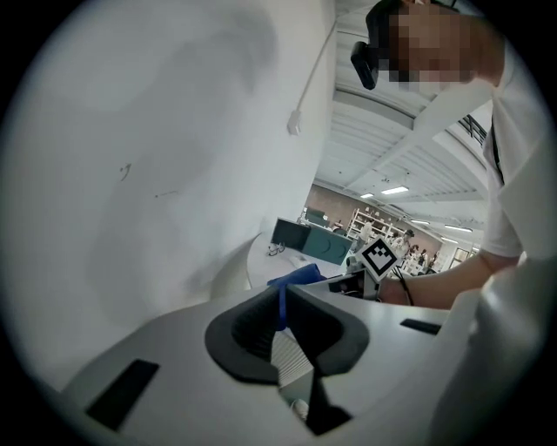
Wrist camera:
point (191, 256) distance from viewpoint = 29.1 cm
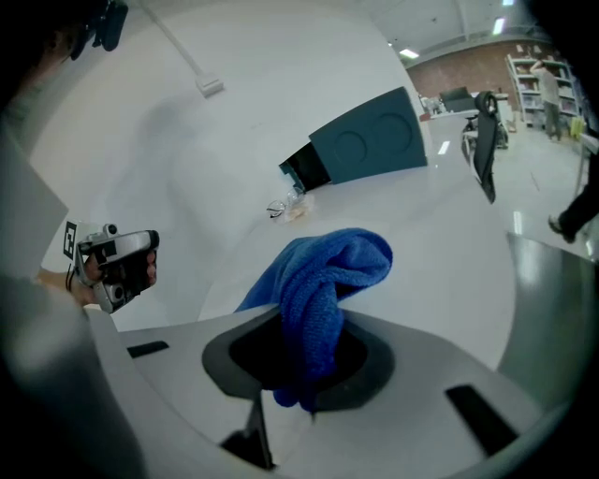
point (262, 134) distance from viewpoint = 47.6 cm
